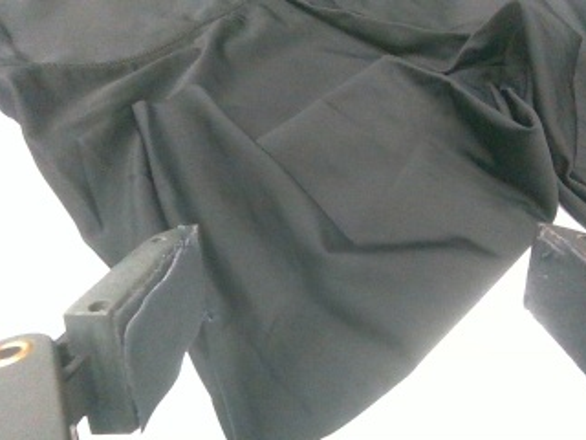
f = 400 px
In three-dimensional space, how far apart are the surface at (365, 22) and the cloth located at (350, 184)?
=> 12.4 centimeters
Out of the surface at (77, 325) and the cloth located at (350, 184), which is closer in?
=> the surface at (77, 325)
Work out how far the surface at (436, 112) is from the surface at (367, 160).
=> 5.4 centimeters
